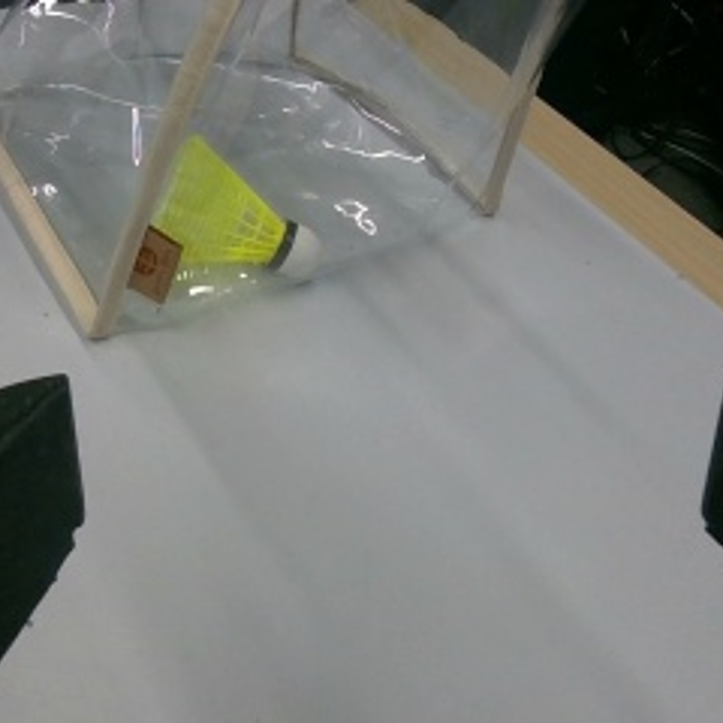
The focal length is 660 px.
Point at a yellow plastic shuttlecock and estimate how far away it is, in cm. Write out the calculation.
Pixel: (227, 230)
Edge pixels: (200, 265), (258, 197)
Size in the image = sqrt((258 - 200)**2 + (265 - 197)**2) = 89 px
Actual size ~ 4.3 cm
Distance from the camera = focal length * actual size / size in the image = 660 * 4.3 / 89 = 31.9 cm
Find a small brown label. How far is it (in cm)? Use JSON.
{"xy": [158, 260], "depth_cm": 27.5}
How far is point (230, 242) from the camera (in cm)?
30.7
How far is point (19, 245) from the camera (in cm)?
32.0
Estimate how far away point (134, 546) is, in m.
0.239
